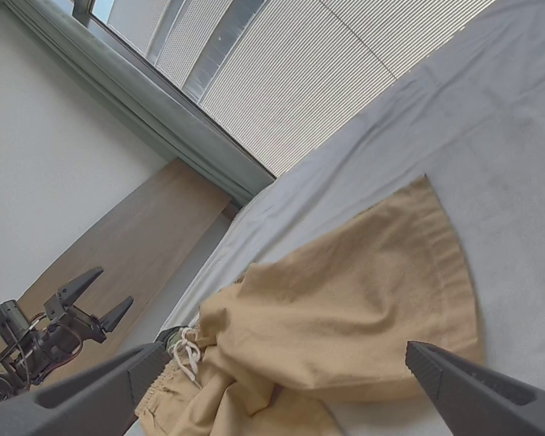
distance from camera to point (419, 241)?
21.1 cm
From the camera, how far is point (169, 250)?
111.3 cm
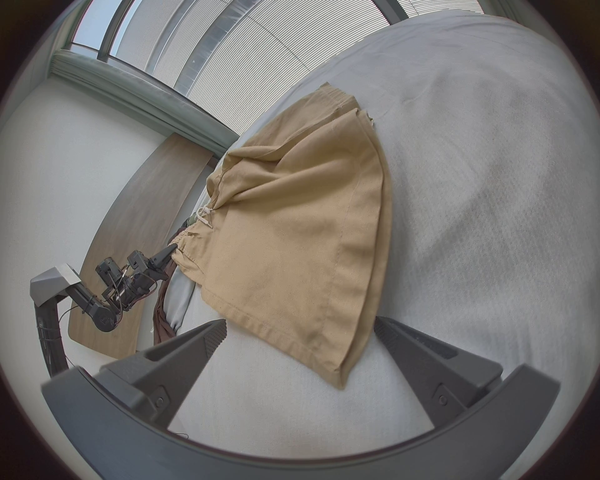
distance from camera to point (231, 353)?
13.9 cm
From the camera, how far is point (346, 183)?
10.8 cm
